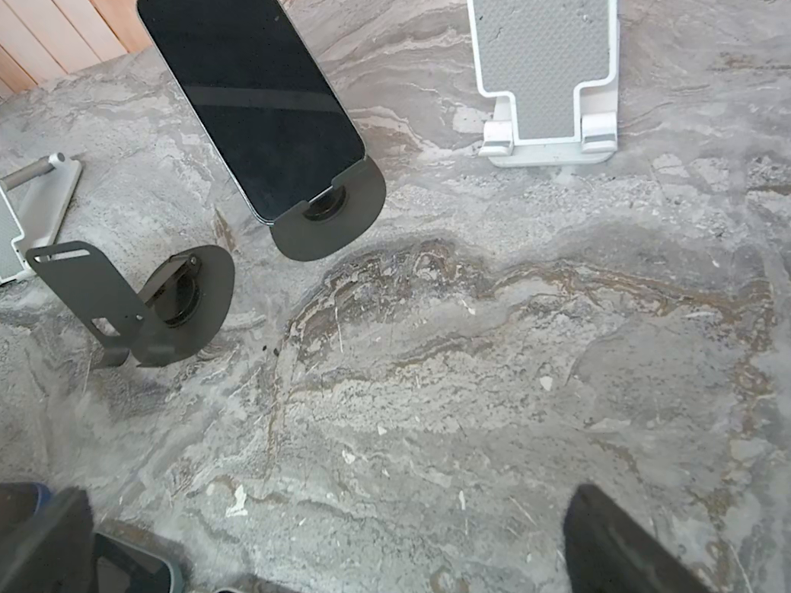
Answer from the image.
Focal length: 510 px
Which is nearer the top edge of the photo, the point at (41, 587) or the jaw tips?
the jaw tips

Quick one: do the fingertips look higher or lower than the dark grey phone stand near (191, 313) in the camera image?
lower

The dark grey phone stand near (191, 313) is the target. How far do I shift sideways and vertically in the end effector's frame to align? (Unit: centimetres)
8.4 centimetres to the left and 11.1 centimetres down

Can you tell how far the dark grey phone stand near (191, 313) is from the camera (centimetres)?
around 33.4 centimetres

